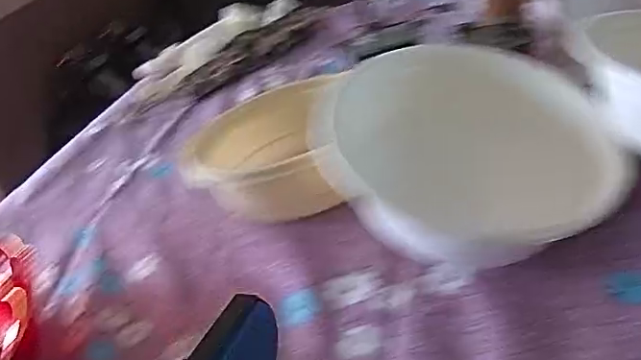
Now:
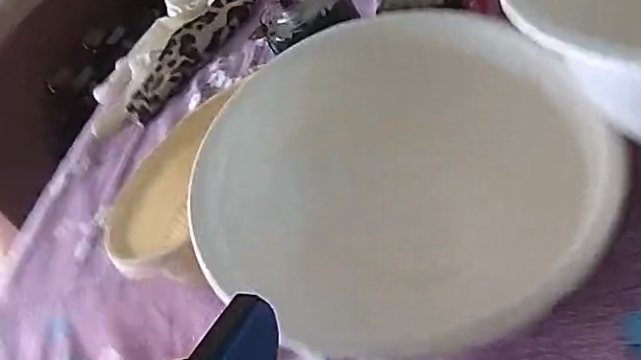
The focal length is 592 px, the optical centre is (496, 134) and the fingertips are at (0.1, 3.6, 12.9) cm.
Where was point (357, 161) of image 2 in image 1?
[442, 133]
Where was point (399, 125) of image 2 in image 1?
[475, 117]
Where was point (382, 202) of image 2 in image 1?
[456, 162]
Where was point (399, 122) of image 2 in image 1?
[475, 116]
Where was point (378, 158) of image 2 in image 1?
[456, 135]
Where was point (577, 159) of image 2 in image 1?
[592, 165]
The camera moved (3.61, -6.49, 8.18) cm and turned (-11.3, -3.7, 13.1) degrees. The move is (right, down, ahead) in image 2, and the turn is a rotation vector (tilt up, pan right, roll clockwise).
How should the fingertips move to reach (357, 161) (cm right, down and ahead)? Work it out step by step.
Match in image 1: (442, 133)
Lens distortion: small
Corrected for the turn = (442, 133) rotated by (11.3, 3.7, -13.1) degrees = (467, 24)
Disparity in y = 24 - 161 = -137 px
Pixels from centre = 24 - 134 = -110 px
Depth = (focal length · move down - pixels from centre · move ahead) / disparity = (592 · (-6.49) - (-110) · 8.18) / (-137) = (-3842.08 - (-899.8)) / (-137) = -2942.28 / (-137) = 21.5 cm
Right of the camera = (x - centre x) · depth / focal length = (357 - 496) · 21.5 / 592 = -5.0 cm
Down from the camera = (y - centre y) · depth / focal length = (161 - 134) · 21.5 / 592 = 1.0 cm
Offset = (right, down, depth) - fingertips = (-5.0, 1.0, 21.5) - (0.1, 3.6, 12.9) = (-5.1, -2.6, 8.6) cm
Would the fingertips close on that exact spot? no
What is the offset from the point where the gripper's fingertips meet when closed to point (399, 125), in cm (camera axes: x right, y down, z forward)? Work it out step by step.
Match in image 1: (475, 117)
Lens distortion: small
Corrected for the turn = (475, 117) rotated by (11.3, 3.7, -13.1) degrees = (496, 0)
Disparity in y = 0 - 125 = -125 px
Pixels from centre = 0 - 134 = -134 px
Depth = (focal length · move down - pixels from centre · move ahead) / disparity = (592 · (-6.49) - (-134) · 8.18) / (-125) = (-3842.08 - (-1096.12)) / (-125) = -2745.96 / (-125) = 22.0 cm
Right of the camera = (x - centre x) · depth / focal length = (399 - 496) · 22.0 / 592 = -3.6 cm
Down from the camera = (y - centre y) · depth / focal length = (125 - 134) · 22.0 / 592 = -0.3 cm
Offset = (right, down, depth) - fingertips = (-3.6, -0.3, 22.0) - (0.1, 3.6, 12.9) = (-3.7, -3.9, 9.1) cm
Would the fingertips close on that exact spot? no
